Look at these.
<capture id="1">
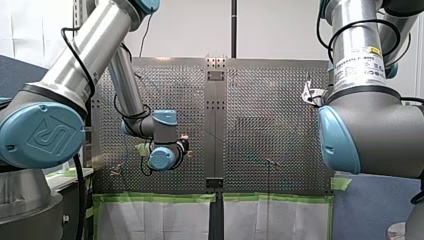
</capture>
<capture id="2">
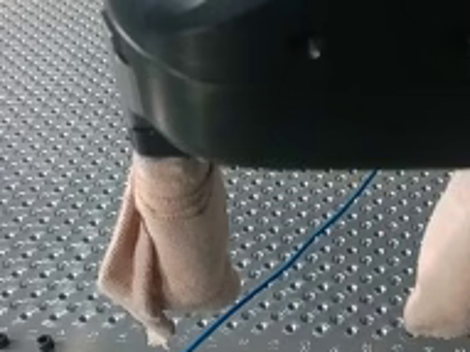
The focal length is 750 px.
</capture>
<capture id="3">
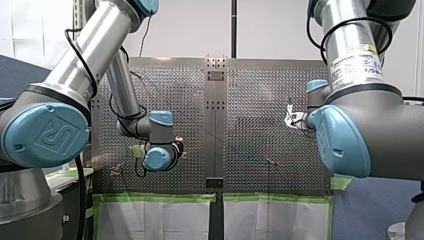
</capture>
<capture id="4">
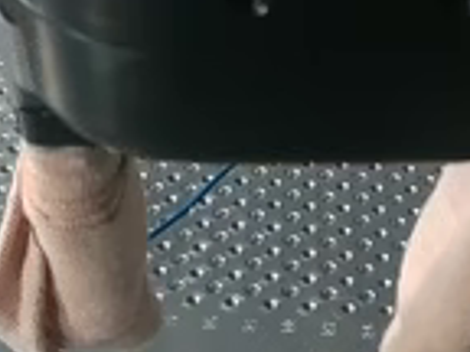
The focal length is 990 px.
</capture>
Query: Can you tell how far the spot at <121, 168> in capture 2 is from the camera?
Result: Approximately 64.5 cm.
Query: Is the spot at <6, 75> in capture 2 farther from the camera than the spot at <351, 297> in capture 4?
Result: Yes.
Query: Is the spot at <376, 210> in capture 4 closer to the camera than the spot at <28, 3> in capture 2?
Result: Yes.
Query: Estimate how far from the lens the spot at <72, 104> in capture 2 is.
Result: Approximately 73.5 cm.
